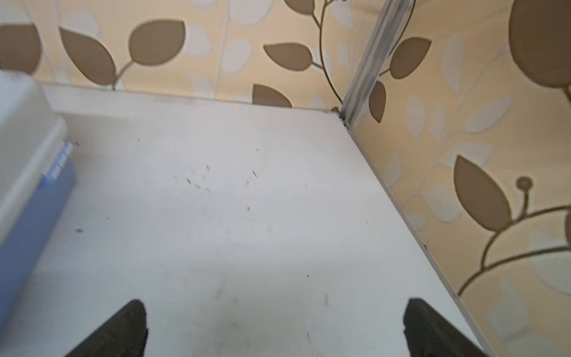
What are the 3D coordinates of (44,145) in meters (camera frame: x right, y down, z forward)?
(-0.230, -0.029, 0.237)

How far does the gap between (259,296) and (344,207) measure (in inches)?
7.31

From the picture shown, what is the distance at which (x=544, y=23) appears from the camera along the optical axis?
1.010 feet

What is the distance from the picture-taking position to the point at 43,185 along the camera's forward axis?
237 mm

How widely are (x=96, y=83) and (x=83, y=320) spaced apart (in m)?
0.423

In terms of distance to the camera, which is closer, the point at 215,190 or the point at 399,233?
the point at 215,190

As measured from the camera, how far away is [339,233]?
364 millimetres

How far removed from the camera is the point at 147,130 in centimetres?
40.6

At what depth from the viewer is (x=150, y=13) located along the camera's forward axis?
1.389 feet

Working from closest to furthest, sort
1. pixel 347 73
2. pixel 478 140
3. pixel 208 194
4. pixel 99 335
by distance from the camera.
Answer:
pixel 99 335 < pixel 208 194 < pixel 478 140 < pixel 347 73

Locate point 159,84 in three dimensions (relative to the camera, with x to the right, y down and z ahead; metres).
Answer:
(-0.253, -0.177, 0.503)

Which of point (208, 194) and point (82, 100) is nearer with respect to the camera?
point (208, 194)

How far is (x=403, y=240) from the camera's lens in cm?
38.6

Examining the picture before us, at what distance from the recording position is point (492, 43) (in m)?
0.362

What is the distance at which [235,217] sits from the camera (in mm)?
338

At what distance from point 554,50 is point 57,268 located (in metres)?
0.567

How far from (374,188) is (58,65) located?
1.952ft

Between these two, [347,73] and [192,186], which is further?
[347,73]

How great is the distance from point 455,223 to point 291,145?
284mm

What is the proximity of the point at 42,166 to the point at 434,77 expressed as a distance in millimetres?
544

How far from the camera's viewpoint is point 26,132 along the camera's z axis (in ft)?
0.703

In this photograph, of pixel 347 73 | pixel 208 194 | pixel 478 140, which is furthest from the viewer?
pixel 347 73

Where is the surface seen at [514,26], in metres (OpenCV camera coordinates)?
(0.290, -0.181, 0.337)
